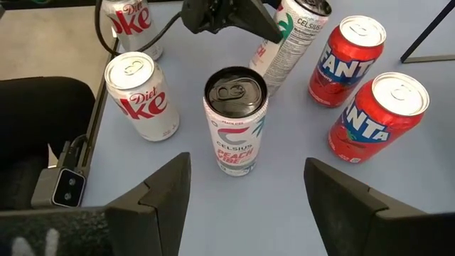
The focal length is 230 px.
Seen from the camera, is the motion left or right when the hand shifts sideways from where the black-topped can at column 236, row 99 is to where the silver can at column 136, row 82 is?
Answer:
Left.
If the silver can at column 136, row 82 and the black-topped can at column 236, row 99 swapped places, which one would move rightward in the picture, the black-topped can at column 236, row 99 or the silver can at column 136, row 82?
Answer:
The silver can.
